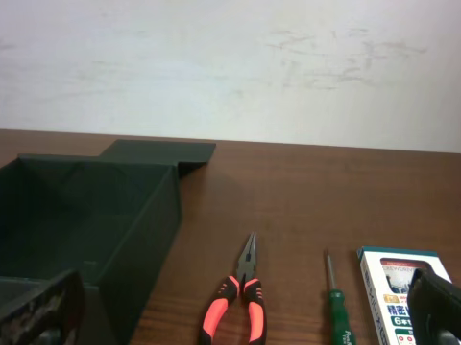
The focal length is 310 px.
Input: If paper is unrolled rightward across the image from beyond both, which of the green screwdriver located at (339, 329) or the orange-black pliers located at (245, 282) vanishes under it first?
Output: the orange-black pliers
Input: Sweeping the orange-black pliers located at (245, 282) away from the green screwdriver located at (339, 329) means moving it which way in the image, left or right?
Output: left
